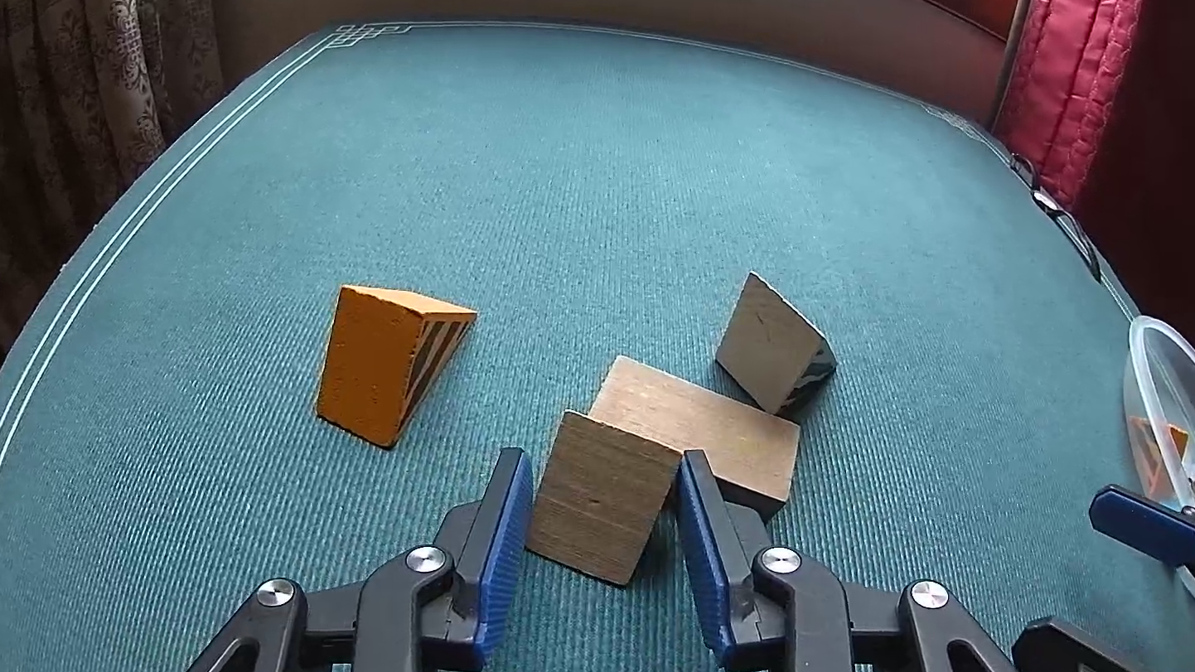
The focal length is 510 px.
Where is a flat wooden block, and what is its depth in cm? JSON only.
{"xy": [722, 432], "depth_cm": 13.6}
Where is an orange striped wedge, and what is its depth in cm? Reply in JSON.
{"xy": [387, 364], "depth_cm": 13.4}
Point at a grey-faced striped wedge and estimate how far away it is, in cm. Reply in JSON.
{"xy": [773, 345], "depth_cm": 14.6}
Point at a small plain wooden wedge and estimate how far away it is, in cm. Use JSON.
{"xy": [598, 513], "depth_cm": 11.7}
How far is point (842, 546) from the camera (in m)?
0.130
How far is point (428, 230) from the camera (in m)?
0.202
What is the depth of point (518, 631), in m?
0.107
